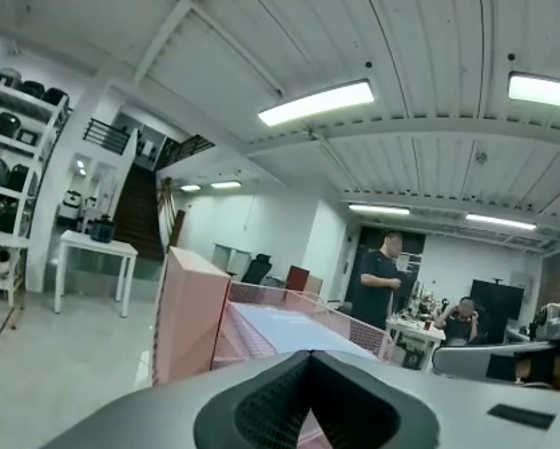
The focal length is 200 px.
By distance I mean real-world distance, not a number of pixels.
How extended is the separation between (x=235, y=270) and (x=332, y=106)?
360.5 centimetres

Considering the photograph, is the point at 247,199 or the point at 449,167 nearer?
the point at 449,167

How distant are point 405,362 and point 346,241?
293.9cm

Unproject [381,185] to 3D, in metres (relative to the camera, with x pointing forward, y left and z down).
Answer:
(3.449, -1.857, -0.776)

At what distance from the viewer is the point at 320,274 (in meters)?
4.00

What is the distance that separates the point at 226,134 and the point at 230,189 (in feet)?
7.78

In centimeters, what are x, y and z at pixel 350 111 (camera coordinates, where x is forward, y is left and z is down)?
(208.9, -76.3, -130.9)

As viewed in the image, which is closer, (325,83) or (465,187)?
(325,83)

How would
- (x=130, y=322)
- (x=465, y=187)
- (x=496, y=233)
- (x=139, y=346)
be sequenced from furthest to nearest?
1. (x=496, y=233)
2. (x=465, y=187)
3. (x=130, y=322)
4. (x=139, y=346)

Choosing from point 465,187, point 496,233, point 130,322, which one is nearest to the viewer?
point 130,322

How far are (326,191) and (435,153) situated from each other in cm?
215.4

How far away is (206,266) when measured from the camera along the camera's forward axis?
0.28m

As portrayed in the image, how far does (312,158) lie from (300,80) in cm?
157.2

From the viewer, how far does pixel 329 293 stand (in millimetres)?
4290

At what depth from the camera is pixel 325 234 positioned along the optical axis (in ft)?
13.22

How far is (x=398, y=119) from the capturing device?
73.73 inches

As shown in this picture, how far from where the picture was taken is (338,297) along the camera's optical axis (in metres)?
4.51

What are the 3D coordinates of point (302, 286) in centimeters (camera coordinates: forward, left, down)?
(339.9, -38.7, 109.1)

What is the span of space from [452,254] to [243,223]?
4.95m

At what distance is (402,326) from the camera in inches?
60.04

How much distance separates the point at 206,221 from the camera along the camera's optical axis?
575.8cm

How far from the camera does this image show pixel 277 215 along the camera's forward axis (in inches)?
169.39

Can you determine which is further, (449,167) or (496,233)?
(496,233)
